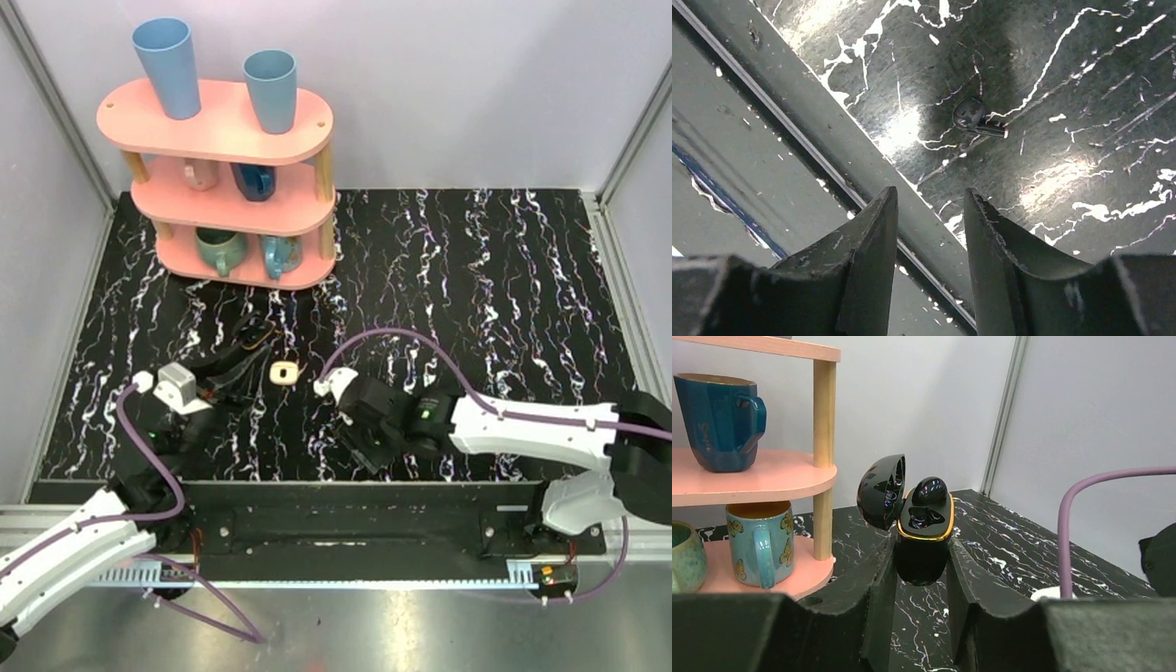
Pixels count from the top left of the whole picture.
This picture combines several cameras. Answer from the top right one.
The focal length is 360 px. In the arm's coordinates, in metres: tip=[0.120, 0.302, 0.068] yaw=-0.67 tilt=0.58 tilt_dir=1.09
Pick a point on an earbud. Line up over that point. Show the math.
Earbud: pixel (976, 117)
Going straight down, the gripper lands at: (941, 151)
Error right in the image ≈ 0.019 m
Error up in the image ≈ 0.021 m
Image right, in the arm's axes = (cos(yaw), sin(yaw)) = (cos(-0.67), sin(-0.67)) = (0.784, -0.621)
Image up, in the arm's axes = (-sin(yaw), cos(yaw)) = (0.621, 0.784)
Move = error right × image right + error up × image up = 0.019 × (0.784, -0.621) + 0.021 × (0.621, 0.784) = (0.028, 0.005) m
Target = tip + move = (0.120, 0.302) + (0.028, 0.005) = (0.148, 0.307) m
Distance to move = √(0.028² + 0.005²) = 0.028 m
Lined up before the move (within 0.02 m)? 0.028 ≥ 0.02, so no
